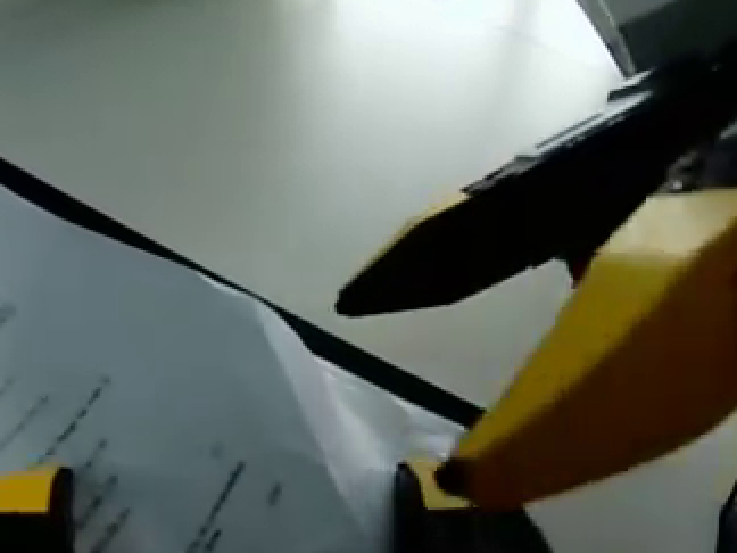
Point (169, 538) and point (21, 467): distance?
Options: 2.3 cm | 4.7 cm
4.7 cm
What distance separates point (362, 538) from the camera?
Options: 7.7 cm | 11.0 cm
11.0 cm
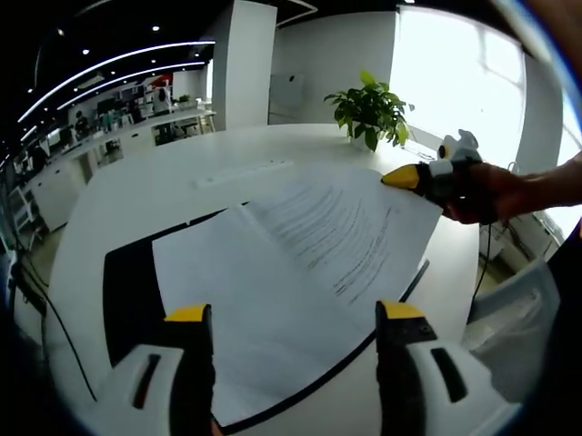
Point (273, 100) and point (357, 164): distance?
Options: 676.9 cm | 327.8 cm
327.8 cm
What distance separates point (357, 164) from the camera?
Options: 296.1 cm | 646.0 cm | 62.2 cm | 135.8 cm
62.2 cm
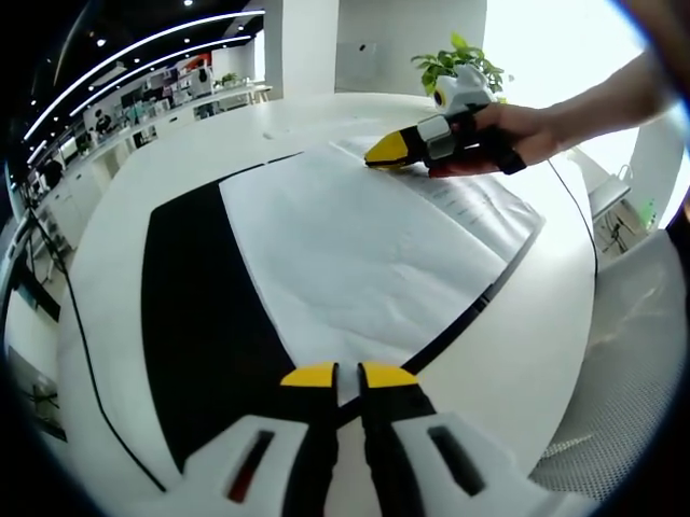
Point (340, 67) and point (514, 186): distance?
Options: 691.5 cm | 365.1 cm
365.1 cm
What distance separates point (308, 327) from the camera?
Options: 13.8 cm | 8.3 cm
13.8 cm
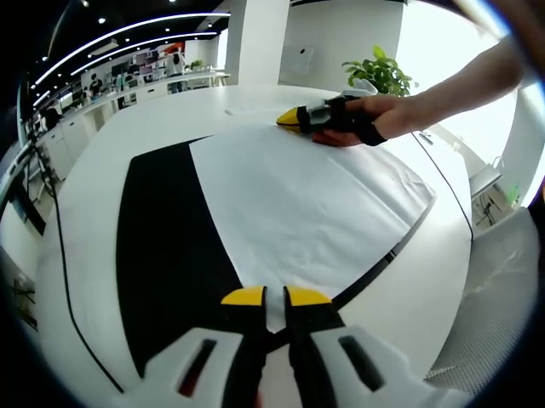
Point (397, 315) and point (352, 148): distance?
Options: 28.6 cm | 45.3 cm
28.6 cm
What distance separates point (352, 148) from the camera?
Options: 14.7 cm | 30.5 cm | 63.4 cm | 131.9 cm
30.5 cm
